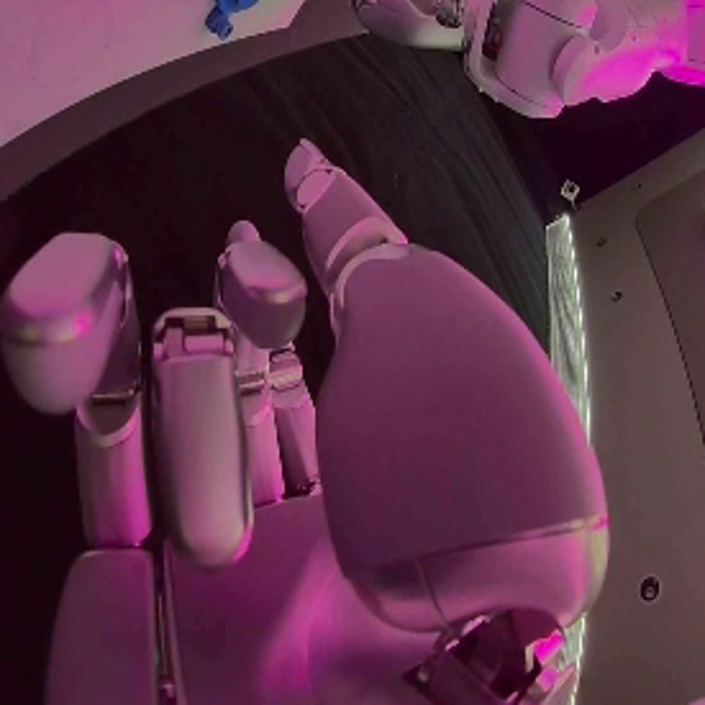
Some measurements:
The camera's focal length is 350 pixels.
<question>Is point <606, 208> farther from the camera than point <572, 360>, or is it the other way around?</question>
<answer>point <606, 208></answer>
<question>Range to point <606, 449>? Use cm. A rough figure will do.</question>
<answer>124 cm</answer>
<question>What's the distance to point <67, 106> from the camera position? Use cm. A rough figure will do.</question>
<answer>17 cm</answer>
